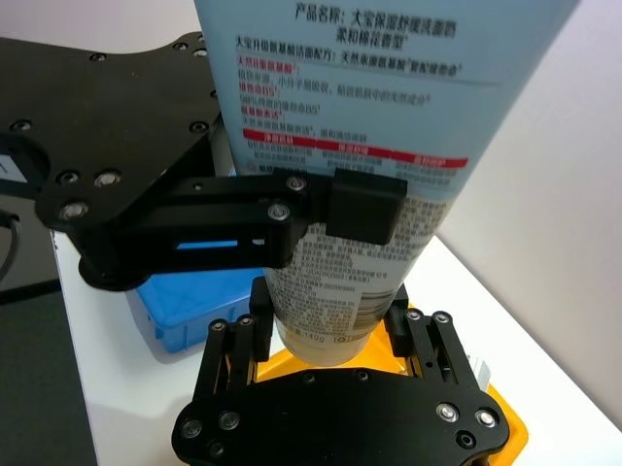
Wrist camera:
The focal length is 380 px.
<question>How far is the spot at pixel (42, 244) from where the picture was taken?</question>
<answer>Relative to the camera, the spot at pixel (42, 244) sits at a depth of 108.0 centimeters.</answer>
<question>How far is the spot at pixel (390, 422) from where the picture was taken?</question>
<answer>Relative to the camera, the spot at pixel (390, 422) sits at a depth of 10.1 centimeters.</answer>
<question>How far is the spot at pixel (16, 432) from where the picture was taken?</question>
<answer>Relative to the camera, the spot at pixel (16, 432) sits at a depth of 85.1 centimeters.</answer>
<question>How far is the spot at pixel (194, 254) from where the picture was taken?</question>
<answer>Relative to the camera, the spot at pixel (194, 254) sits at a depth of 9.0 centimeters.</answer>
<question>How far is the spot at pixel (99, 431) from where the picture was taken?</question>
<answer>Relative to the camera, the spot at pixel (99, 431) sits at a depth of 31.4 centimeters.</answer>
